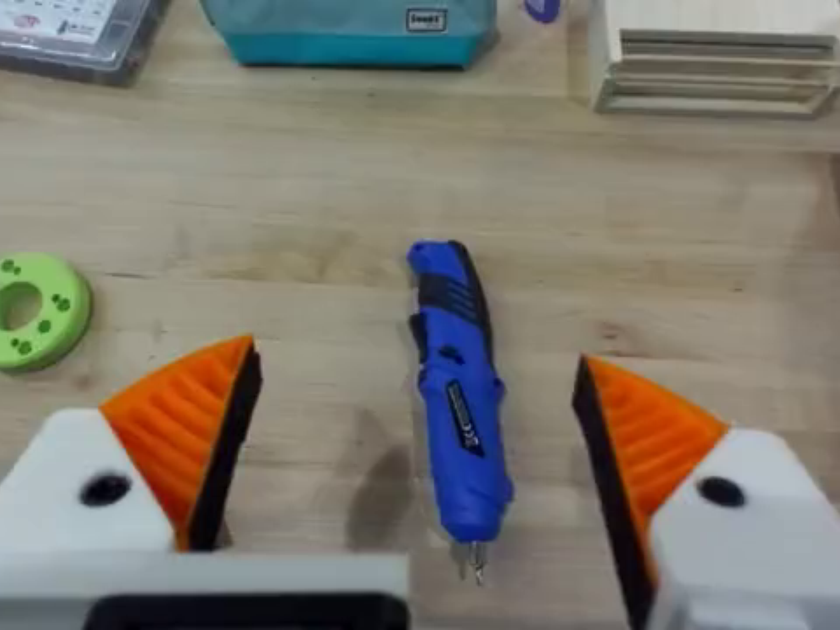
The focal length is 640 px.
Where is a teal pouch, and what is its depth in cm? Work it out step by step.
Pixel: (277, 32)
Edge pixels: (219, 33), (494, 33)
Size in the image = 494 - 219 = 275 px
Physical size ≈ 23.3 cm
Depth = focal length × physical size / size in the image = 640 × 23.3 / 275 = 54.2 cm
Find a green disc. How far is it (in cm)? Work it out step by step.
Pixel: (28, 287)
Edge pixels: (22, 254), (22, 370)
Size in the image = 370 - 254 = 116 px
Physical size ≈ 8.8 cm
Depth = focal length × physical size / size in the image = 640 × 8.8 / 116 = 48.6 cm
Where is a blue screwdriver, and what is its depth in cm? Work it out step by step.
Pixel: (452, 331)
Edge pixels: (428, 416), (499, 405)
Size in the image = √((499 - 428)² + (416 - 405)²) = 72 px
Physical size ≈ 4.6 cm
Depth = focal length × physical size / size in the image = 640 × 4.6 / 72 = 40.9 cm
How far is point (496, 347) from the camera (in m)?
0.464
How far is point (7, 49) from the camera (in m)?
0.542
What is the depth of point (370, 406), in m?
0.449
